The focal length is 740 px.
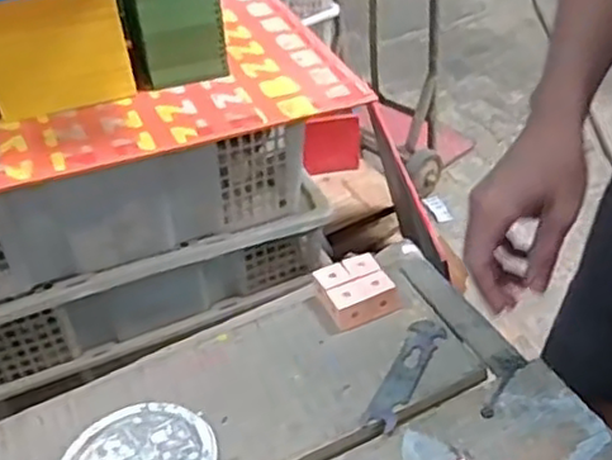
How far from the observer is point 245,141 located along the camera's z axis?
0.873m

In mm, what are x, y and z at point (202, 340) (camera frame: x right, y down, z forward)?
(-104, 111, 750)

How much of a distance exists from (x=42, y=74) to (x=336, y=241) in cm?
64.4

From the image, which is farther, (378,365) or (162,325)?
(162,325)

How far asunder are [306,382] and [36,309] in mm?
371

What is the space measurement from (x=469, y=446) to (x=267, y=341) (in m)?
0.228

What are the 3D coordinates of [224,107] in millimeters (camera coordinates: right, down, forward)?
(-88, -135, 843)

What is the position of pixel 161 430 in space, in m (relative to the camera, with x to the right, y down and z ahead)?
(-0.124, 0.173, 0.644)

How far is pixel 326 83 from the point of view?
88.7 cm

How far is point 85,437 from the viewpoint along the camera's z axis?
64.8 cm

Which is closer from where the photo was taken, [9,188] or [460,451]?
[460,451]

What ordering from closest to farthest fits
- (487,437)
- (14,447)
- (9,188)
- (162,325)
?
(487,437), (14,447), (9,188), (162,325)

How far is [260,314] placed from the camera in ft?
2.503

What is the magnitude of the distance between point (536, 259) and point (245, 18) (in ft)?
2.063

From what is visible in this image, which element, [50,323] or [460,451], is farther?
[50,323]

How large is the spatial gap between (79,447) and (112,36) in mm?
433

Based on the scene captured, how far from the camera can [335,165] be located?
4.546ft

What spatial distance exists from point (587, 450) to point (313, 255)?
0.516 meters

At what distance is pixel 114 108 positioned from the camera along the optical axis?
2.806 ft

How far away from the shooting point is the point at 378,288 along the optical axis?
0.722 m

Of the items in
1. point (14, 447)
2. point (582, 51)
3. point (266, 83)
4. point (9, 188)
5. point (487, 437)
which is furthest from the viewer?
point (266, 83)

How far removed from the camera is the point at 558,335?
799 millimetres

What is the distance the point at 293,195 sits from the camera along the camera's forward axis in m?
0.951
